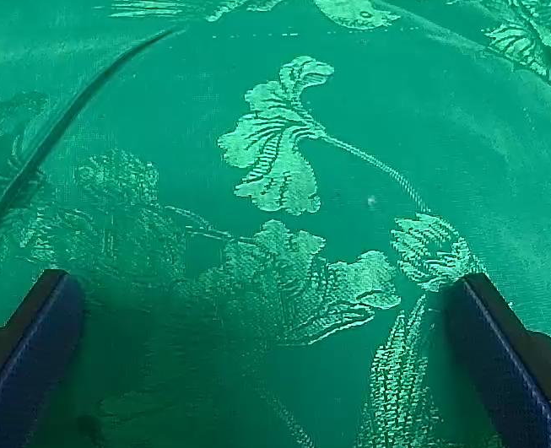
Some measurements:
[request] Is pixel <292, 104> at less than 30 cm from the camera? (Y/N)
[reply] Y
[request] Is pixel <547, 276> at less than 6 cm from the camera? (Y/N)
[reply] N
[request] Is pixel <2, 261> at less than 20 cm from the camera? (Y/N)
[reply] Y
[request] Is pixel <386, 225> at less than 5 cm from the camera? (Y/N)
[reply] N
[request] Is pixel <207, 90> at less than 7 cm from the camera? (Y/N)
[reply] N
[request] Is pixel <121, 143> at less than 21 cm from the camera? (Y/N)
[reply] Y
